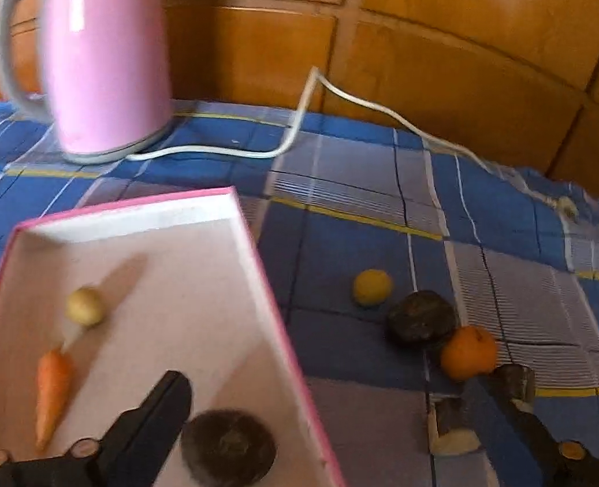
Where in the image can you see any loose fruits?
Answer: <451, 349>
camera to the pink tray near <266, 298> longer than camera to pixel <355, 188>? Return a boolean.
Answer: false
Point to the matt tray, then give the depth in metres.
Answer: <192, 263>, 0.248 m
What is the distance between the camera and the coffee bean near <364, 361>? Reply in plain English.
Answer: I don't see the coffee bean anywhere in the frame.
